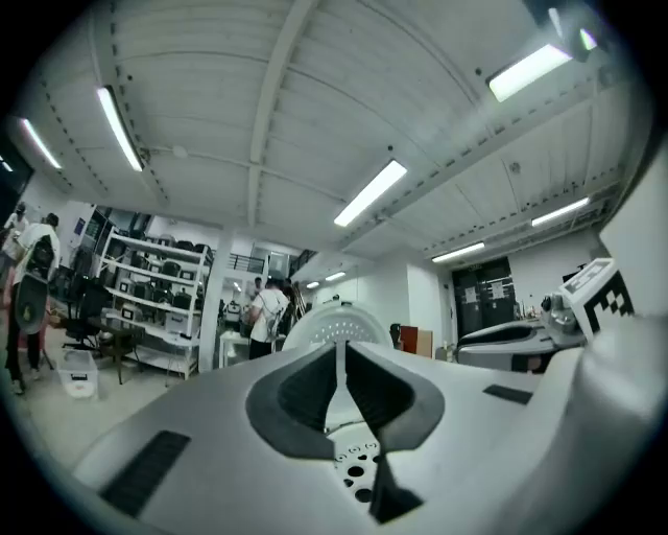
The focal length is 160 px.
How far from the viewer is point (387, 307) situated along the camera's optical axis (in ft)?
11.708

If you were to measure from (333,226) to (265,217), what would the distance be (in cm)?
131.1

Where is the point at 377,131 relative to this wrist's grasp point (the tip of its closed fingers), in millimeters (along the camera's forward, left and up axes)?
(1134, -379, 1377)

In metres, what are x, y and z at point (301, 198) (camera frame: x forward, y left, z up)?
(2.267, 0.558, 1.043)

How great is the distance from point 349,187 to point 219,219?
2.422 metres

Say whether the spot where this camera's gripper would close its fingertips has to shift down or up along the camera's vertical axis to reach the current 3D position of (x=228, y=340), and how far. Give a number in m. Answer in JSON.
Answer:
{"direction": "down", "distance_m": 0.924}

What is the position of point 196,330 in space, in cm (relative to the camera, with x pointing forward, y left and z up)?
(190.3, 222.7, -101.9)

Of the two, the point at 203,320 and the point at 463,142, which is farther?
the point at 203,320

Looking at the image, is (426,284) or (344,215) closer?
(344,215)

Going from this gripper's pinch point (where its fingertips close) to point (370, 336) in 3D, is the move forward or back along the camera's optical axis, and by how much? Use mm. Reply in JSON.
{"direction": "forward", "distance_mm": 235}

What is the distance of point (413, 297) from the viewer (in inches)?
127.76

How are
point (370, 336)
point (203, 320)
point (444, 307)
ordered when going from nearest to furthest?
point (370, 336) < point (203, 320) < point (444, 307)

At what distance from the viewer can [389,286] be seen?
3.647 metres

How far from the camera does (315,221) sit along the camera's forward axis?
2857mm

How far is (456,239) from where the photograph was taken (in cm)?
300.9

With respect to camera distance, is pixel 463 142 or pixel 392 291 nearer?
pixel 463 142

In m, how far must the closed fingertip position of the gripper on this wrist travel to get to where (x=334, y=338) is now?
0.211

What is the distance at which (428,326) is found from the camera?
3280 mm

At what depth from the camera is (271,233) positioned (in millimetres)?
3017

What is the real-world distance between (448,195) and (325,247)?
256.8cm

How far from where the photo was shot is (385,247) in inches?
143.88

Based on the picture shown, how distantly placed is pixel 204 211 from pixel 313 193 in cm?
218.1

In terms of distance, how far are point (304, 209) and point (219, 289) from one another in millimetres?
1986

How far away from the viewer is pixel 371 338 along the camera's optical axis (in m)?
0.344

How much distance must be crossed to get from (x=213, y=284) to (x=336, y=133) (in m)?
2.812

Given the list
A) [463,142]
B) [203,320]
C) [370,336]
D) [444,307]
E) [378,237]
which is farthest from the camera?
[444,307]

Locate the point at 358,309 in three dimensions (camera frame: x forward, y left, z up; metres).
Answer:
(0.350, -0.047, -0.099)
